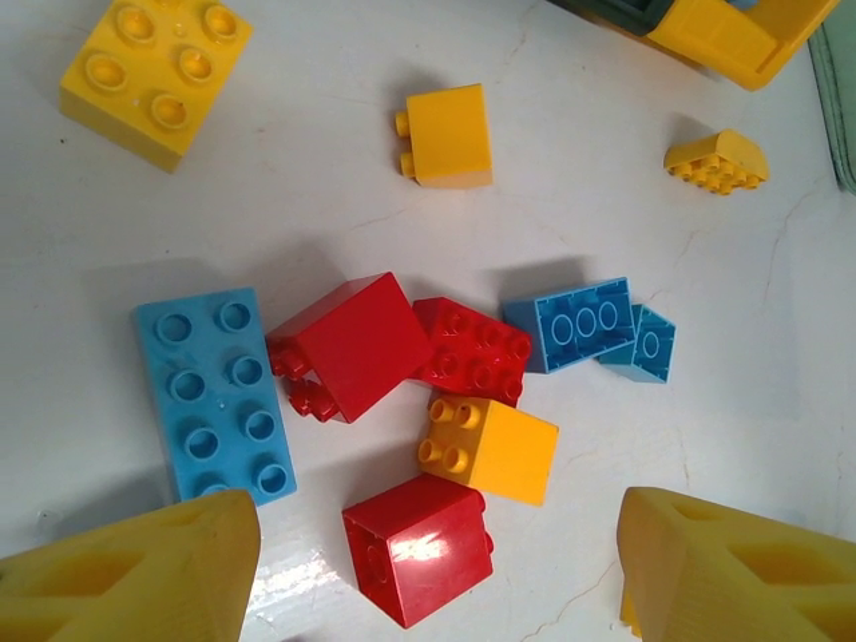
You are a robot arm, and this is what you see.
Measuring horizontal pixel position from the image's left edge, is the yellow lego seen at column 147, row 76 nearer to that edge than the red block seen at column 420, row 545?
yes
For an arm entering from the left edge of the camera's view, which of the yellow lego seen at column 147, row 76 or the red block seen at column 420, row 545 is first in line?
the yellow lego
If y coordinates were measured upward from the bottom edge of the photo, which of the red block seen at column 420, row 545 or the yellow lego seen at column 147, row 76 would have the larger y?
the yellow lego
Where would the long blue lego seen at column 203, row 341 land, top or bottom, once the image is given a quarter-turn clockwise?
top
